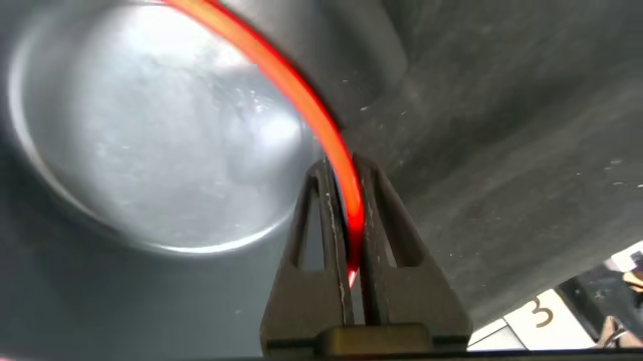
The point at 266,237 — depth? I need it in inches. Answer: 6.6 in
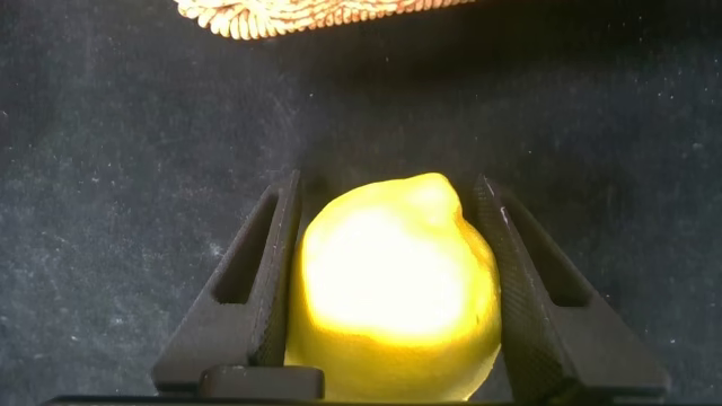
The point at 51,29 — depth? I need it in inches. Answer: 4.6 in
